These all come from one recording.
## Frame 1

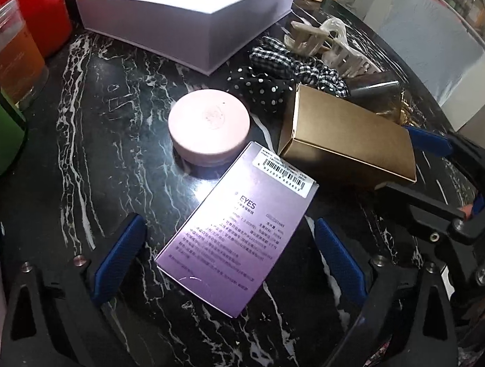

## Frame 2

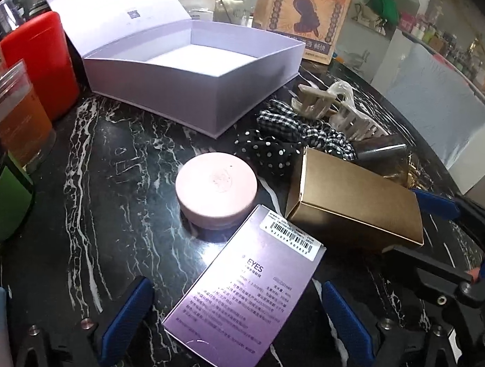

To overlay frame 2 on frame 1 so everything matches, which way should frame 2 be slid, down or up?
up

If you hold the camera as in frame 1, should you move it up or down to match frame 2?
up

